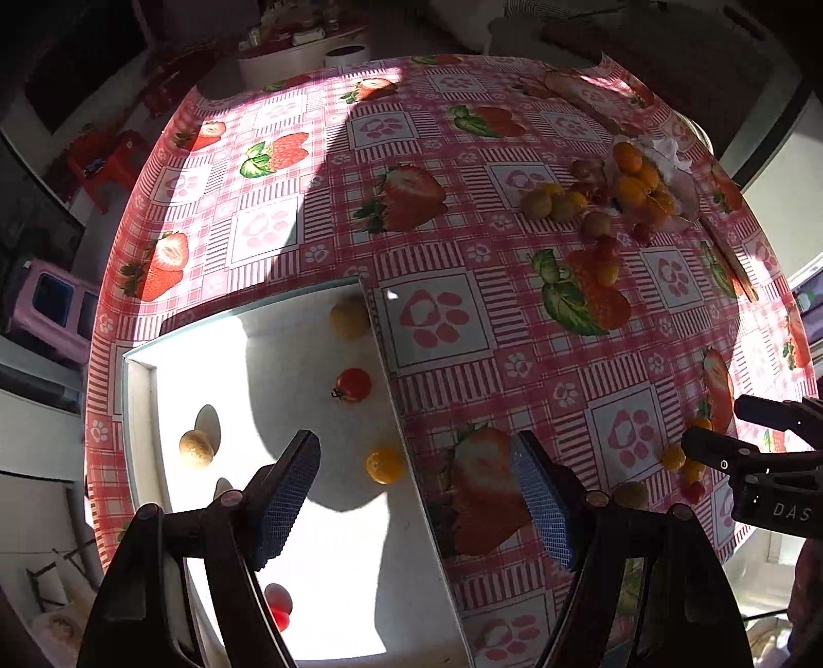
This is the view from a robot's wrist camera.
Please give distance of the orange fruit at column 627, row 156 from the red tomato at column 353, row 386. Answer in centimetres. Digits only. 34.4
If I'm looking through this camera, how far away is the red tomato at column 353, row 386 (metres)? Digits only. 0.189
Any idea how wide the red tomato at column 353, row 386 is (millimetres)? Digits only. 22
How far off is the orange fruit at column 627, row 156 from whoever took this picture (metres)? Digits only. 0.229
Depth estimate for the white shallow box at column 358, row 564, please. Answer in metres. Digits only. 0.168
